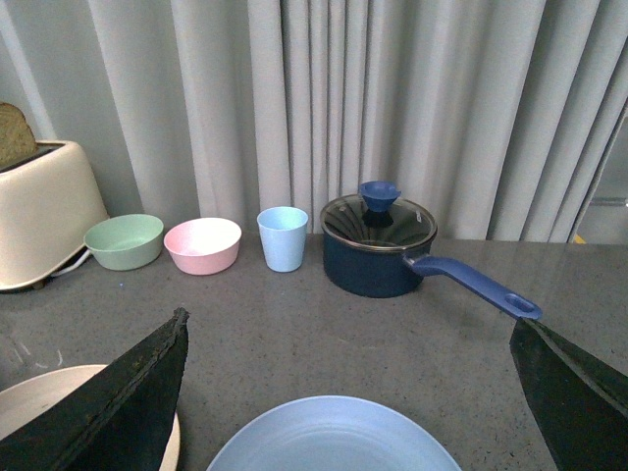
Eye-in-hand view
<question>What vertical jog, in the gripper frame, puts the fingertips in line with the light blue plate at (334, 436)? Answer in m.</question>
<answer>Shift 0.268 metres down.</answer>
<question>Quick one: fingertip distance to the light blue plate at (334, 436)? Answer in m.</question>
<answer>0.305 metres from the fingertips.</answer>
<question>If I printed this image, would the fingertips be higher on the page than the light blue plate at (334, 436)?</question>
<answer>Yes.</answer>
